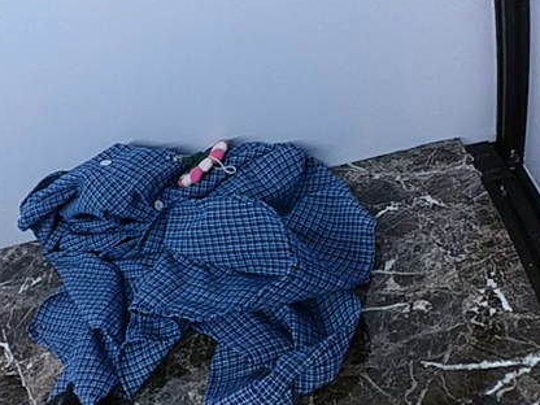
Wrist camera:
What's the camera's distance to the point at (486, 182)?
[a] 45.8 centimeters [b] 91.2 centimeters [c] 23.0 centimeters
[a] 45.8 centimeters
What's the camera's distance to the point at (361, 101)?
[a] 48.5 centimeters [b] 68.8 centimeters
[a] 48.5 centimeters
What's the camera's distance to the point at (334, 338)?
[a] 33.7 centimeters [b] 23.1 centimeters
[a] 33.7 centimeters
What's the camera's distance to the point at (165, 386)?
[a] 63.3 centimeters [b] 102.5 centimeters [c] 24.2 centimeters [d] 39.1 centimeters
[d] 39.1 centimeters
